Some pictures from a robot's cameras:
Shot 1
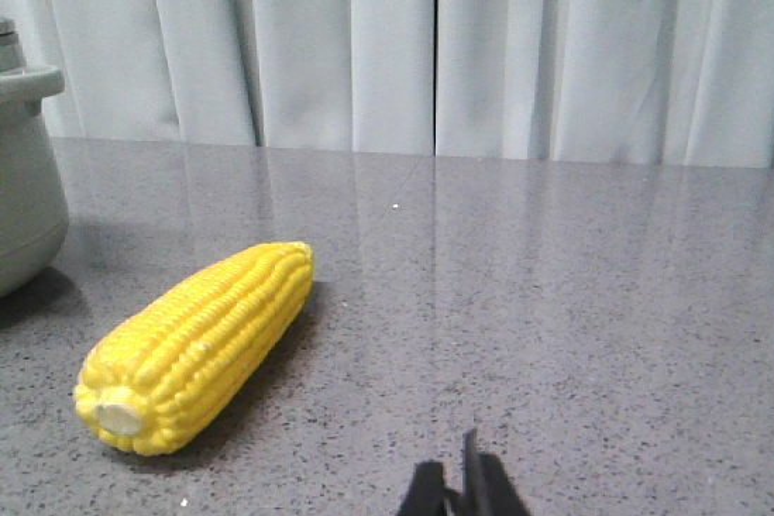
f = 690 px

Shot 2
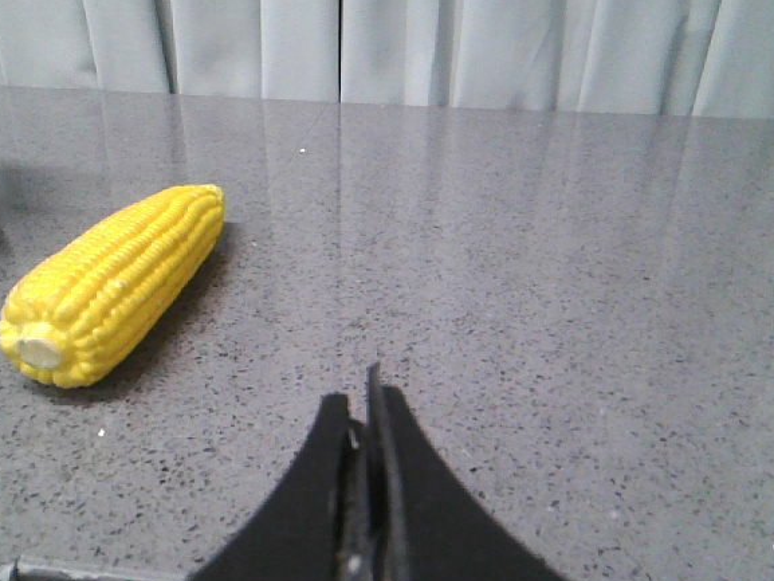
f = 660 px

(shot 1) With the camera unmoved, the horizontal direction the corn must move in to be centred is right.
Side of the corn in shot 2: left.
